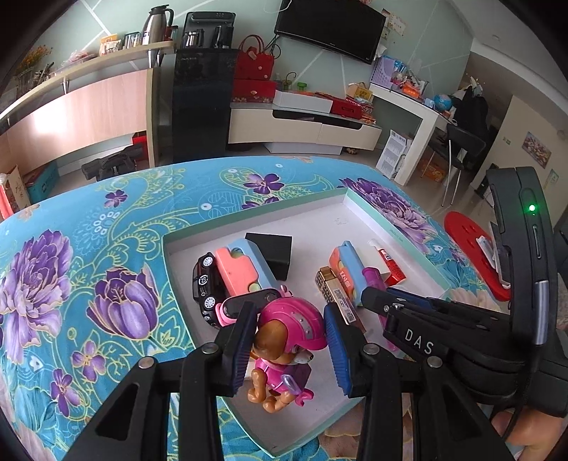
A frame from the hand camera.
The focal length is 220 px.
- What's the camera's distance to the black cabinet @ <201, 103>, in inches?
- Roughly 35.1 in
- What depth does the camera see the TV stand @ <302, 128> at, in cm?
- Roughly 130.8 cm
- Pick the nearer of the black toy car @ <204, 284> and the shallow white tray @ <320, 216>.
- The black toy car
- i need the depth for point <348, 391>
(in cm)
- Roughly 6.5 cm
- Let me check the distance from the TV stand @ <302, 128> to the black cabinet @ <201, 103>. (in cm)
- Roughly 69.5 cm
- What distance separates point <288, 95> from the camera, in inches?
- Roughly 44.9 in
